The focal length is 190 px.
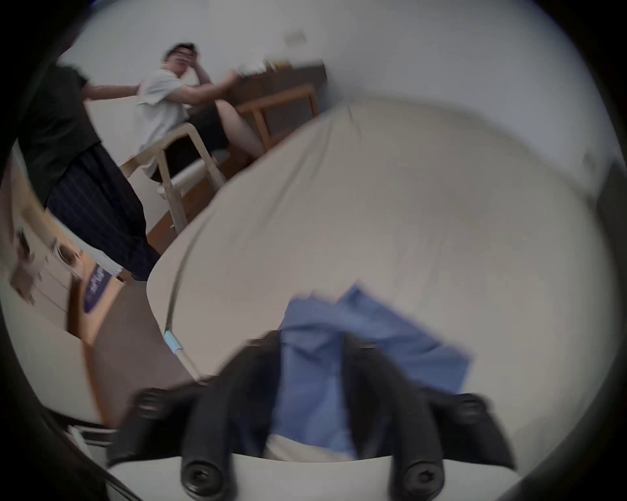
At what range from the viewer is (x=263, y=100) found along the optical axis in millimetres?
682

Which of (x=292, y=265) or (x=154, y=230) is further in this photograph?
(x=154, y=230)

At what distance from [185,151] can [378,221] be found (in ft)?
3.066

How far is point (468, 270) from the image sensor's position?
0.221 meters

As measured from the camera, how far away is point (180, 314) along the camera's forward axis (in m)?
0.260

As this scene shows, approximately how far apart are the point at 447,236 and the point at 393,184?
153 millimetres

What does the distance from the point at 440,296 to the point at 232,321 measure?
299 mm

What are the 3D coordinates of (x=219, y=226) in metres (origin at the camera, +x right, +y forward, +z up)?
(-0.201, 0.361, 0.052)

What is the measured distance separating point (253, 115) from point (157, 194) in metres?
1.021

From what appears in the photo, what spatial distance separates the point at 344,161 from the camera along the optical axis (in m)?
0.414

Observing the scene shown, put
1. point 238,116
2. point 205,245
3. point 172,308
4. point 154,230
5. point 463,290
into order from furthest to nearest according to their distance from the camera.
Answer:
point 154,230
point 238,116
point 205,245
point 172,308
point 463,290

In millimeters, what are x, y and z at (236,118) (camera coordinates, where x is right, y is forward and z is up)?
(-382, 719, 659)

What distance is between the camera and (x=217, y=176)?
0.801 m

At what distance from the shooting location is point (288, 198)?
369 mm

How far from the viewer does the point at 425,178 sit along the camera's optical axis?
34.1cm

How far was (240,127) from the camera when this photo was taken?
2.439 feet

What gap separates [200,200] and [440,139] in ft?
5.167

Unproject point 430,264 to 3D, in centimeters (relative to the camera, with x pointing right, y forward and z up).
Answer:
(17.4, 24.1, -2.0)

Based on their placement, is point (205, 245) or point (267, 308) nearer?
point (267, 308)

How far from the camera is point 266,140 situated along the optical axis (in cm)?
79.7

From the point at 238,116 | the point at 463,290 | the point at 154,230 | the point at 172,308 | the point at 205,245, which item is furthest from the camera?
the point at 154,230

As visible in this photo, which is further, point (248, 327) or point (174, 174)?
point (174, 174)

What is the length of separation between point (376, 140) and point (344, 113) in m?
0.333
